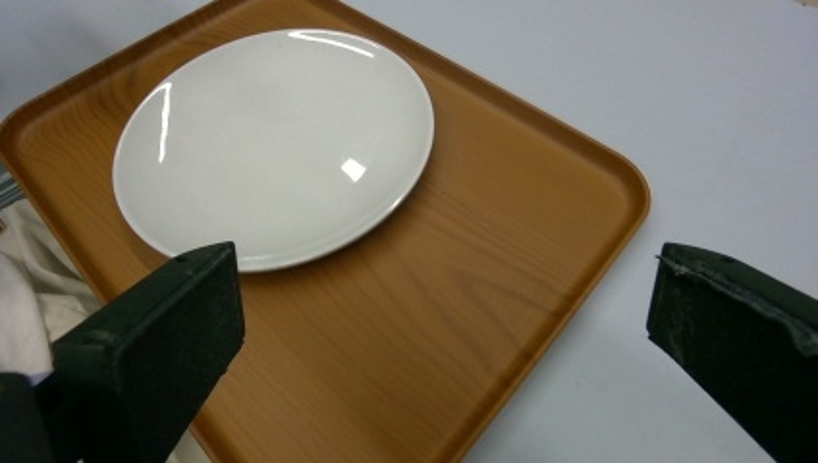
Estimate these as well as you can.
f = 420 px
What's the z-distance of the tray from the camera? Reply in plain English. Depth: 23.5 centimeters.
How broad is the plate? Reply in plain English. Close to 20.2 centimeters.
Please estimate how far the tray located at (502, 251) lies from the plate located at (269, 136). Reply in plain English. It's about 17.4 centimeters.
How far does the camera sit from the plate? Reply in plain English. I'd say 28.6 centimeters.
